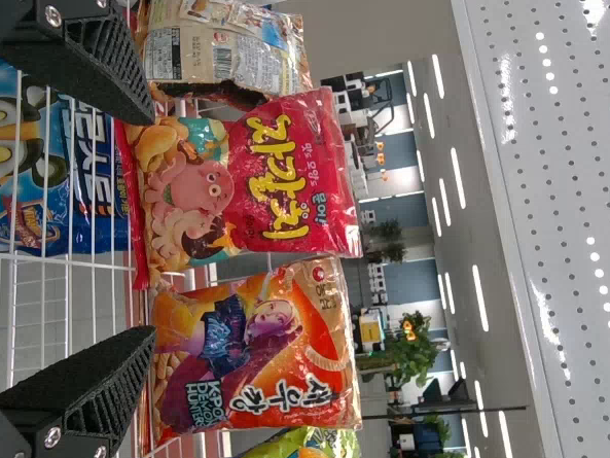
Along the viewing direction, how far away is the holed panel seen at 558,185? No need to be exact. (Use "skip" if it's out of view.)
The holed panel seen at 558,185 sits about 0.38 m away.
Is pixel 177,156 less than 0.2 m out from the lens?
no
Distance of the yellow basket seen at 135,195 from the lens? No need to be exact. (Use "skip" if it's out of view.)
skip
